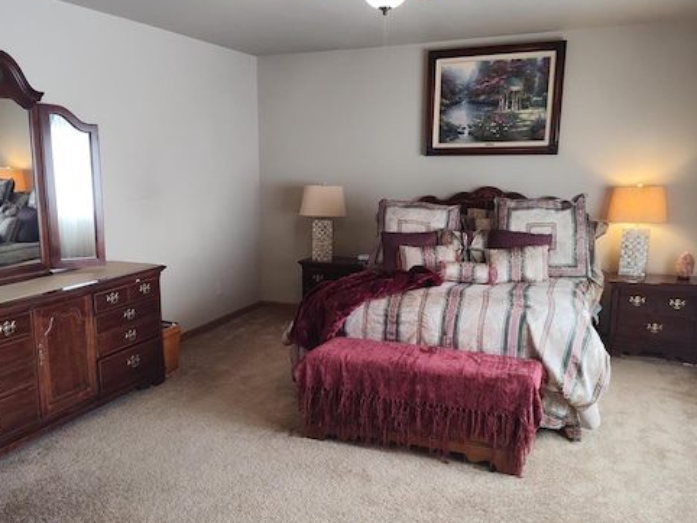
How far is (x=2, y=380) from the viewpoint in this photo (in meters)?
2.73

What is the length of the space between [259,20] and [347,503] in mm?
3360

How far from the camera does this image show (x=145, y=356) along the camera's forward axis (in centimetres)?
373

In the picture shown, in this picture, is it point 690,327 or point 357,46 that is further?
point 357,46

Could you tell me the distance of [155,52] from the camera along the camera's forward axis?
4.43m

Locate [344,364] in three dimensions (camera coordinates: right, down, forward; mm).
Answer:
(-21, 536, 3056)

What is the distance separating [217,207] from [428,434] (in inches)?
124

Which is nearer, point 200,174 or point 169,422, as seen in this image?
point 169,422

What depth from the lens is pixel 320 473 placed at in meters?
2.81

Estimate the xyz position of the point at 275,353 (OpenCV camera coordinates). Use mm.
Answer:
(-578, 725, 4615)

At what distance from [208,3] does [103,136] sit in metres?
1.13

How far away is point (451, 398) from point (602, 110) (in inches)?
124

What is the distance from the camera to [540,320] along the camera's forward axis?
3257mm

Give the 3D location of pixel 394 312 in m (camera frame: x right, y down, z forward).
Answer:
(0.26, 0.30, 3.48)

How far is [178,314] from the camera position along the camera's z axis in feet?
16.0

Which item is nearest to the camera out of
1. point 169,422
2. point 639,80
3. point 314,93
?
point 169,422

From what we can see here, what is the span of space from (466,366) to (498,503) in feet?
2.15

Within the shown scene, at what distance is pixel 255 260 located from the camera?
604 centimetres

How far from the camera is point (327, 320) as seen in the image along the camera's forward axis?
3.49 metres

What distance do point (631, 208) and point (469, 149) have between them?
1386 mm

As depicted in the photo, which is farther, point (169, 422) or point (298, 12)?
point (298, 12)

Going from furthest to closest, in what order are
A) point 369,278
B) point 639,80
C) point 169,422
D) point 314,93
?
point 314,93, point 639,80, point 369,278, point 169,422

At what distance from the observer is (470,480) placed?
279 centimetres
